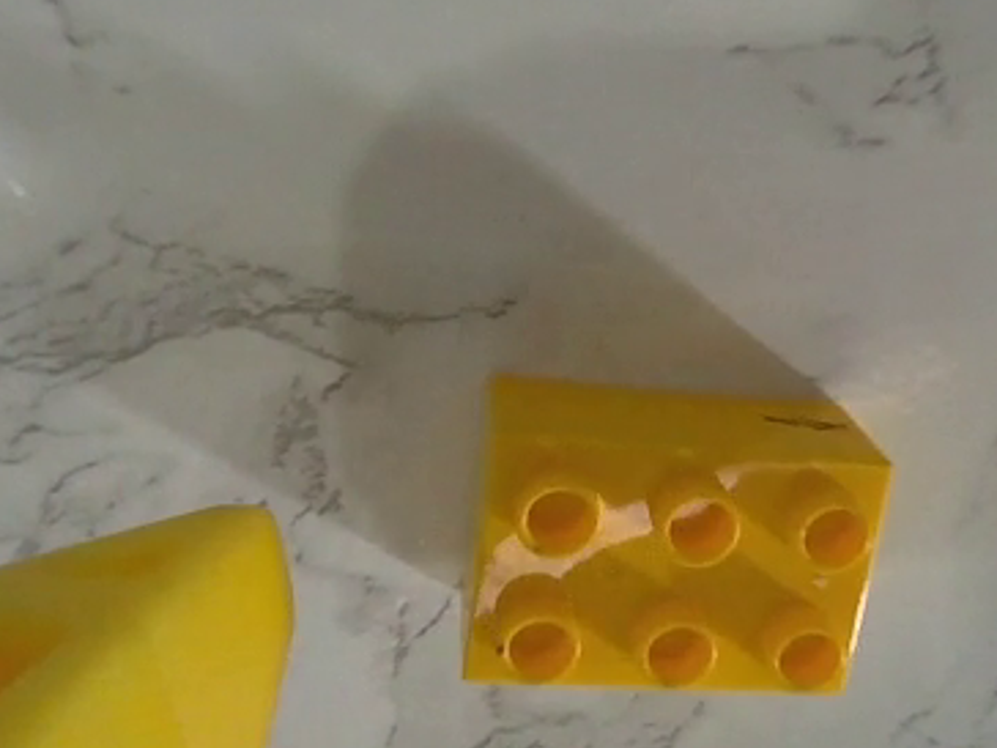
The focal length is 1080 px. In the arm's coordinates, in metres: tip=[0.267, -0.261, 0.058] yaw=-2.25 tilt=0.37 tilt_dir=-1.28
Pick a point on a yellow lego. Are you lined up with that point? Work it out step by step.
Yellow lego: pixel (677, 541)
Going straight down, the gripper lands at: (610, 455)
Offset right in the picture ~ 0.008 m
Offset up in the picture ~ -0.010 m
Picture right, in the arm's axes = (cos(yaw), sin(yaw)) = (cos(-2.25), sin(-2.25)) = (-0.628, -0.778)
Picture up, in the arm's axes = (-sin(yaw), cos(yaw)) = (0.778, -0.628)
Move = offset right * picture right + offset up * picture up = 0.008 * (-0.628, -0.778) + (-0.010) * (0.778, -0.628) = (-0.013, 0.000) m
New position = tip + move = (0.267, -0.261) + (-0.013, 0.000) = (0.254, -0.261) m
Distance to move = sqrt((-0.013)**2 + 0.000**2) = 0.013 m
Lined up (within 0.02 m)? 0.013 < 0.02, so yes
